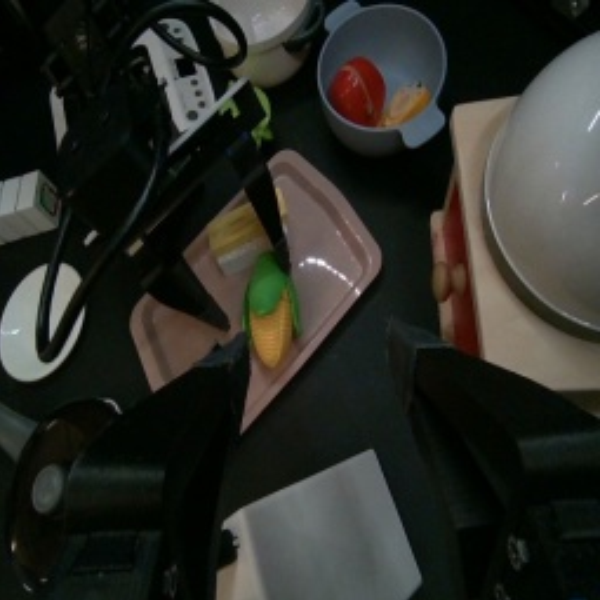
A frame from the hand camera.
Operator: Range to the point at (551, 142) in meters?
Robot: 0.183
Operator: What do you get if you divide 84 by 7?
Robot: It's 12
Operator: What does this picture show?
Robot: It shows black robot grippers over a dark table with a toy ear of corn on a pink tray, surrounded by bowls and other kitchen-like items.
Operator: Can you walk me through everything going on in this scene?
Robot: Black robot grippers reach over a dark tabletop, where a pink tray holds a toy ear of corn with green husks and a yellowish item. Around it are a blue-grey bowl with a red object and an orange-yellow one inside, a white plate, and a light wooden box with a red front and a large shiny white rounded object on top. Other white containers and dark cables are also in view.
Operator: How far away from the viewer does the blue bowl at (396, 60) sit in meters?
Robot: 0.379
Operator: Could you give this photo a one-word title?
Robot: Corn
